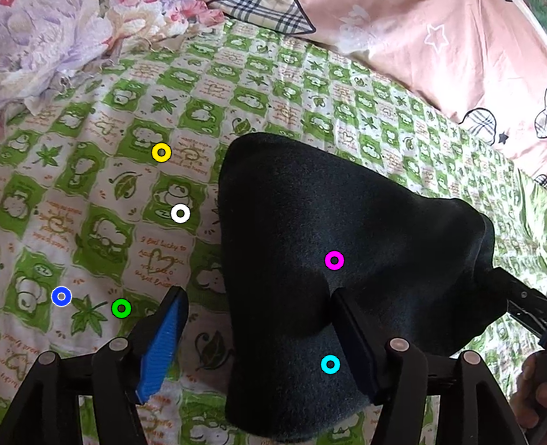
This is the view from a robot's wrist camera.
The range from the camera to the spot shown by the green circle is 12.9 centimeters.
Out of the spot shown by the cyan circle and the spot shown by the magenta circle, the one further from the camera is the spot shown by the magenta circle.
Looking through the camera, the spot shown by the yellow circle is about 19.5 centimeters away.
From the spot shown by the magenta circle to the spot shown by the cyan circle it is 5.1 centimeters.
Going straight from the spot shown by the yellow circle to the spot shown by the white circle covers 5.8 centimeters.
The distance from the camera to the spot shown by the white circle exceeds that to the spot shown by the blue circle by 6.2 centimeters.
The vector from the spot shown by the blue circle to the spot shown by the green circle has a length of 4.0 centimeters.
